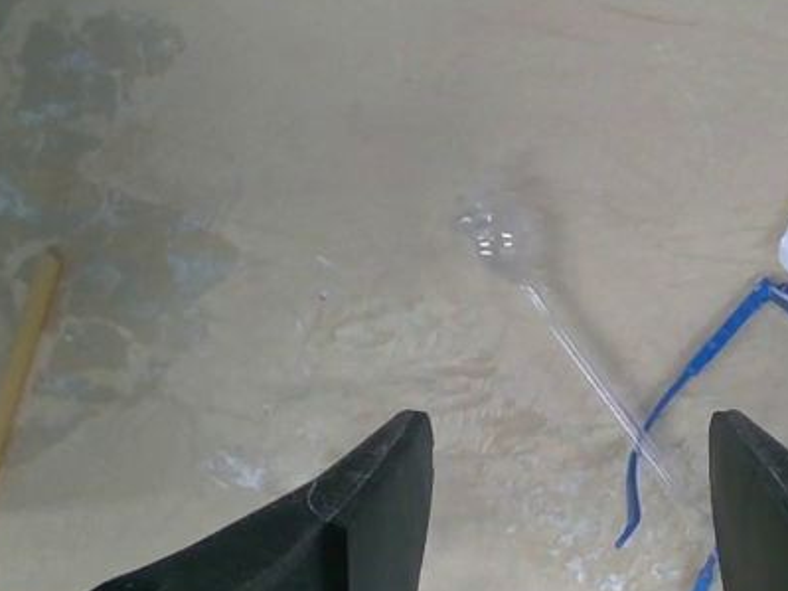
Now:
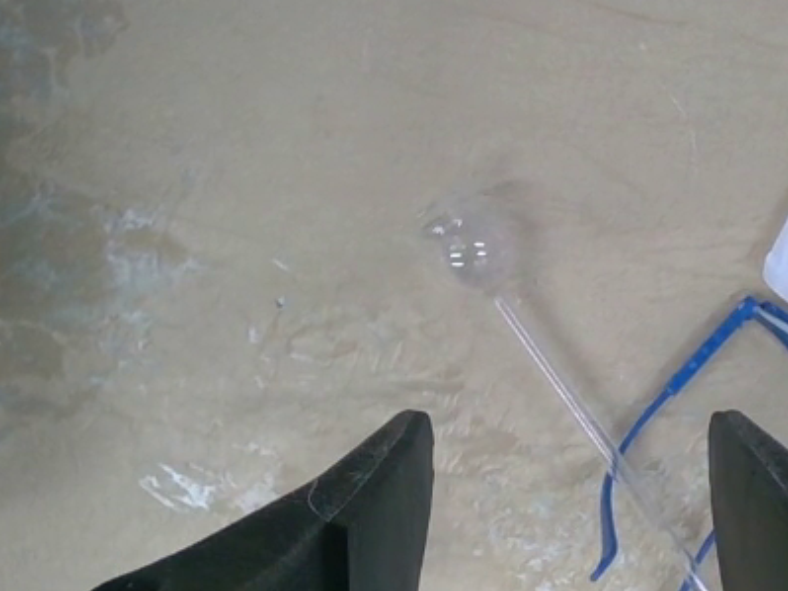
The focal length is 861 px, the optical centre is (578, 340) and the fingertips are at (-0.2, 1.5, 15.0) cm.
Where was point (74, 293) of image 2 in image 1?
[137, 291]
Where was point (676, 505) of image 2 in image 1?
[701, 482]
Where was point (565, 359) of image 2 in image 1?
[590, 344]
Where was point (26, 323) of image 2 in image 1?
[95, 320]
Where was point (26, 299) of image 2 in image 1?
[95, 298]
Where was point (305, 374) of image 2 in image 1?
[347, 362]
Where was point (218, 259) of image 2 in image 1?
[266, 257]
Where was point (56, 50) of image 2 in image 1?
[121, 71]
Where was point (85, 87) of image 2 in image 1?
[147, 104]
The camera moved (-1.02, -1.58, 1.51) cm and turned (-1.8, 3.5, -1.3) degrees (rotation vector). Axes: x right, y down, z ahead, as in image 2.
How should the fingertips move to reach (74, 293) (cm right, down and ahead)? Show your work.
Match in image 1: (137, 291)
Lens distortion: small
Without the rotation = (137, 291) rotated by (1.8, -3.5, 1.3) degrees = (69, 251)
Shift in y = 251 - 293 = -42 px
Pixels from centre = 251 - 340 = -89 px
Depth = (focal length * move down - pixels from centre * move ahead) / shift = (861 * (-1.58) - (-89) * 1.51) / (-42) = (-1360.38 - (-134.39)) / (-42) = -1225.99 / (-42) = 29.2 cm
Right of the camera ~ -17.3 cm
Down from the camera ~ -1.6 cm
Offset = (right, down, depth) - fingertips = (-17.3, -1.6, 29.2) - (-0.2, 1.5, 15.0) = (-17.1, -3.1, 14.2) cm
Would the fingertips close on that exact spot? no
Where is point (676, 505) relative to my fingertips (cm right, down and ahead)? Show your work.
Match in image 1: (701, 482)
Lens distortion: small
Without the rotation = (701, 482) rotated by (1.8, -3.5, 1.3) degrees = (644, 456)
Shift in y = 456 - 505 = -49 px
Pixels from centre = 456 - 340 = 116 px
Depth = (focal length * move down - pixels from centre * move ahead) / shift = (861 * (-1.58) - 116 * 1.51) / (-49) = (-1360.38 - 175.16) / (-49) = -1535.54 / (-49) = 31.3 cm
Right of the camera = (x - centre x) * depth / focal length = (676 - 578) * 31.3 / 861 = 3.6 cm
Down from the camera = (y - centre y) * depth / focal length = (505 - 340) * 31.3 / 861 = 6.0 cm
Offset = (right, down, depth) - fingertips = (3.6, 6.0, 31.3) - (-0.2, 1.5, 15.0) = (3.8, 4.5, 16.3) cm
Would the fingertips close on that exact spot? no
